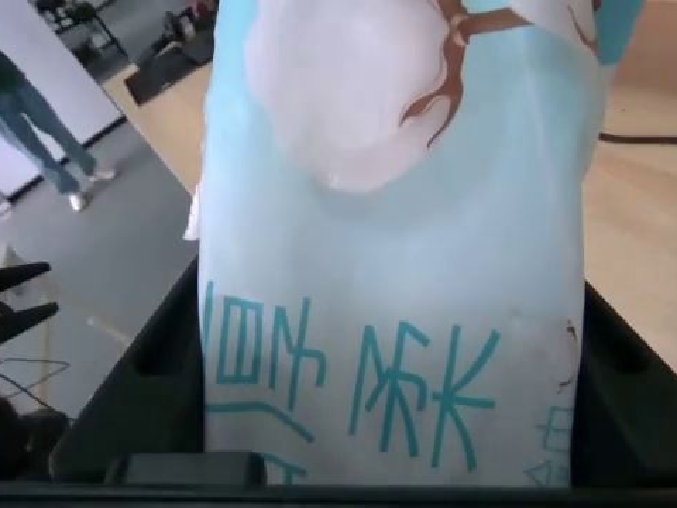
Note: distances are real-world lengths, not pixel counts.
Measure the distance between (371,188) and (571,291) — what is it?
0.039 metres

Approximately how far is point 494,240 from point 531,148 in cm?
1.7

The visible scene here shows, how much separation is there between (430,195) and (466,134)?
0.039 ft

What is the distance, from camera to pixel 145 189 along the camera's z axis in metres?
2.628

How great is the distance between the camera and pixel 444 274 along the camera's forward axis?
7.9 centimetres

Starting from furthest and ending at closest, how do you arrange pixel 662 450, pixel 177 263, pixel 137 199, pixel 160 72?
pixel 137 199, pixel 177 263, pixel 160 72, pixel 662 450

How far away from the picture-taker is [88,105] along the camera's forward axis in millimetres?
3113

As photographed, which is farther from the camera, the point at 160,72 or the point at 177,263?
the point at 177,263

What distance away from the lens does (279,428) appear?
7.9cm

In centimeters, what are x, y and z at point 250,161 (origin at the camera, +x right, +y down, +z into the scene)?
(-1.5, -1.6, 8.1)

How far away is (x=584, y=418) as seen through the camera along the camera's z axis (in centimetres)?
8.1

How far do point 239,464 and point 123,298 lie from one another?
2.169 meters

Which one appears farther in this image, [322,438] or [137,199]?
[137,199]

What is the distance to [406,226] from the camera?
7.9 centimetres

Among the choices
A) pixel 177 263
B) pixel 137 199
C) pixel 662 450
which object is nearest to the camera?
pixel 662 450

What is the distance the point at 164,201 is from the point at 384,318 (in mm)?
2569

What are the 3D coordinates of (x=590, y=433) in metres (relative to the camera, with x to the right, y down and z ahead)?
(0.044, 0.031, 0.079)

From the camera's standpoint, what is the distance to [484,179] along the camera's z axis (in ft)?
0.259

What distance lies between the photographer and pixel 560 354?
0.257ft

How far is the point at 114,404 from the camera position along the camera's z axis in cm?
7.5

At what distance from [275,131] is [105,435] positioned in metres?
0.057

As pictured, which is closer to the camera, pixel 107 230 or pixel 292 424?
pixel 292 424

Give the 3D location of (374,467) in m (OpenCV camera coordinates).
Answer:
(0.006, 0.036, 0.078)
